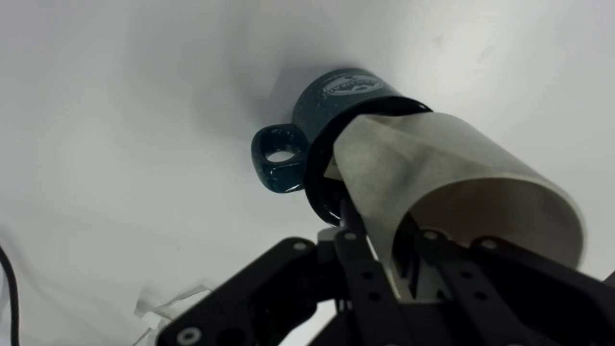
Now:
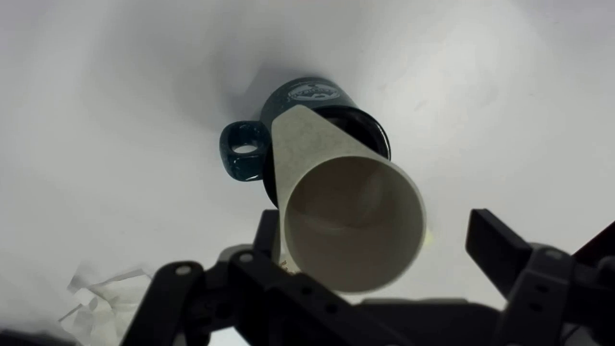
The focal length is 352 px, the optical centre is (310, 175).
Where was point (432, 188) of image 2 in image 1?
[509, 150]
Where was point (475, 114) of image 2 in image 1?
[554, 52]
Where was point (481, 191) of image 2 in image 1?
[569, 143]
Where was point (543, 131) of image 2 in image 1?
out of view
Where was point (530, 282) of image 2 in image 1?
on the gripper
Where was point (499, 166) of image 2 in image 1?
[588, 111]
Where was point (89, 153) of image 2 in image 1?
[129, 170]
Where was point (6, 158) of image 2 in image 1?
[49, 189]
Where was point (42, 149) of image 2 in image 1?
[82, 174]
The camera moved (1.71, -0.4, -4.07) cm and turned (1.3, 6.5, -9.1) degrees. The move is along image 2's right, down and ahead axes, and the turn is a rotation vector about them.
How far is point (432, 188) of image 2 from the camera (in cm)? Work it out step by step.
In image 1: (509, 150)
Lens distortion: small
With the camera's turn undone = (509, 150) rotated by (-1.3, -6.5, 9.1) degrees = (460, 186)
Disparity in x = 460 − 432 = 28 px
Pixels from centre = 460 − 310 = 150 px
Depth = (focal length × move right − pixels from centre × move ahead) ÷ disparity = (352 × 1.71 − 150 × (-4.07)) ÷ 28 = (601.92 − (-610.5)) ÷ 28 = 1212.42 ÷ 28 = 43.3 cm
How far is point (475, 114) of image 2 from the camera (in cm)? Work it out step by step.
In image 1: (554, 52)
Lens distortion: small
With the camera's turn undone = (554, 52) rotated by (-1.3, -6.5, 9.1) degrees = (512, 103)
Disparity in x = 512 − 475 = 37 px
Pixels from centre = 512 − 310 = 202 px
Depth = (focal length × move right − pixels from centre × move ahead) ÷ disparity = (352 × 1.71 − 202 × (-4.07)) ÷ 37 = (601.92 − (-822.14)) ÷ 37 = 1424.06 ÷ 37 = 38.5 cm
